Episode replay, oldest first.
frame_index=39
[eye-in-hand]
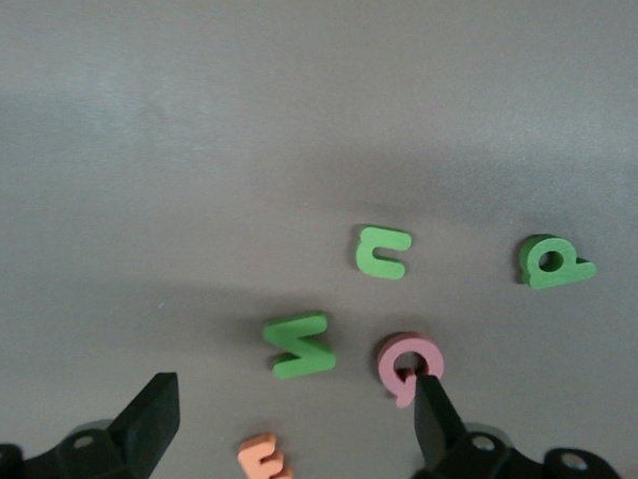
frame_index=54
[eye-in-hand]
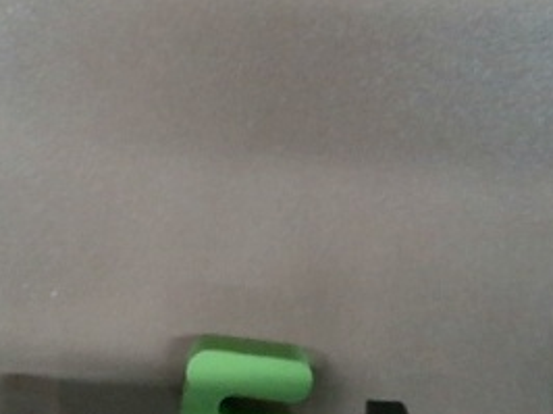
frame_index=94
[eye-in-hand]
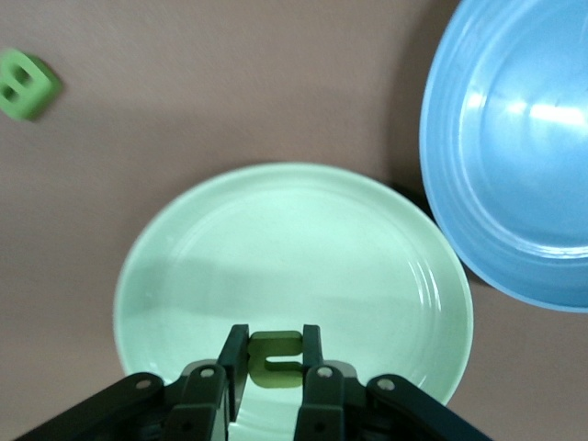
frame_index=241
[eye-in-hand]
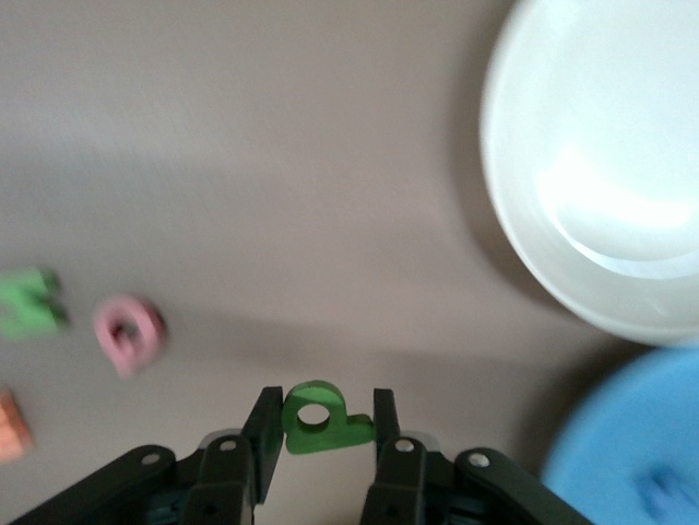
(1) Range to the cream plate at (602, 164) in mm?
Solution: 215 millimeters
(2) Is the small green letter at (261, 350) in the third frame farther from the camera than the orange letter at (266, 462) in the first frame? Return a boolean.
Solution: false
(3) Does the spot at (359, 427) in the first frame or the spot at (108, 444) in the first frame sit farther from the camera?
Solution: the spot at (359, 427) in the first frame
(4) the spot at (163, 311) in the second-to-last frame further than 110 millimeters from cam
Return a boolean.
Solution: true
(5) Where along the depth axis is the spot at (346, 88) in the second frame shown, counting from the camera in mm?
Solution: 154 millimeters
